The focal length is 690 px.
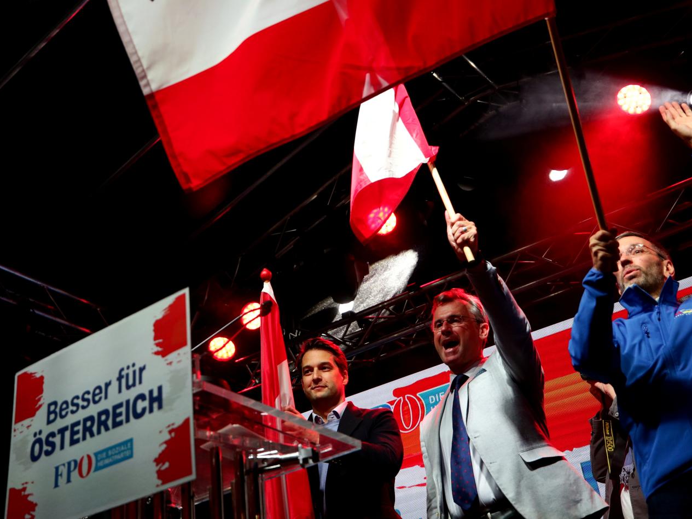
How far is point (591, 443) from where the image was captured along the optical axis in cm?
463

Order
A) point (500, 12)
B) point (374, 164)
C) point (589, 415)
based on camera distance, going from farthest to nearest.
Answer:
point (589, 415), point (374, 164), point (500, 12)

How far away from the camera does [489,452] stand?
9.04ft

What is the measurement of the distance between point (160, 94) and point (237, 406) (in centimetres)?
168

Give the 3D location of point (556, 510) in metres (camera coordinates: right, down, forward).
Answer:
(0.78, 0.94, 2.54)

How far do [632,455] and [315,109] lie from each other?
2.56m

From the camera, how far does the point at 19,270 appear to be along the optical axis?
25.2ft

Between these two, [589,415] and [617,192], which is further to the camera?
[617,192]

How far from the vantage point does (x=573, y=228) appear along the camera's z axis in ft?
19.4

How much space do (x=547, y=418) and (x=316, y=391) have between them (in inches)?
92.5

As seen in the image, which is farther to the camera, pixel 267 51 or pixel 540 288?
pixel 540 288

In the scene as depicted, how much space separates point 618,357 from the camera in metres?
2.61

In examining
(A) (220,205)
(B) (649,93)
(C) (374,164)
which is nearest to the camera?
(C) (374,164)

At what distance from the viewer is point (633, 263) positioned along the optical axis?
293cm

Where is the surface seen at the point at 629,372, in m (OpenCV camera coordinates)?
(1.07, 0.43, 2.55)

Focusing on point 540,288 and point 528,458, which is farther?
point 540,288

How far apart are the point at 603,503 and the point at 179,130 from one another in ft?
7.57

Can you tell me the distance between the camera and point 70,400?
2025 mm

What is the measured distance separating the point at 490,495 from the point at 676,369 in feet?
2.81

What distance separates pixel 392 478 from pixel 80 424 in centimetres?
174

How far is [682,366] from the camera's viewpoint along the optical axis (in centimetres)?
245

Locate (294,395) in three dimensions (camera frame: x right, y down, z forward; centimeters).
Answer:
(-59, 156, 794)

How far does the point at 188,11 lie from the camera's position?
3.05m
